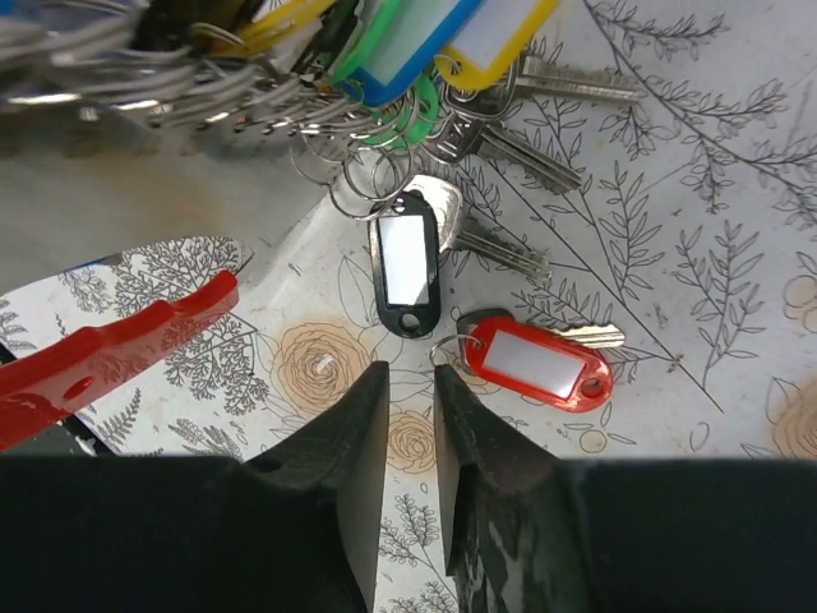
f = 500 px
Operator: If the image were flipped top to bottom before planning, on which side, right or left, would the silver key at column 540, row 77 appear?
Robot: Right.
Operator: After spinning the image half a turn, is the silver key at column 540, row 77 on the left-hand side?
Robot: Yes.
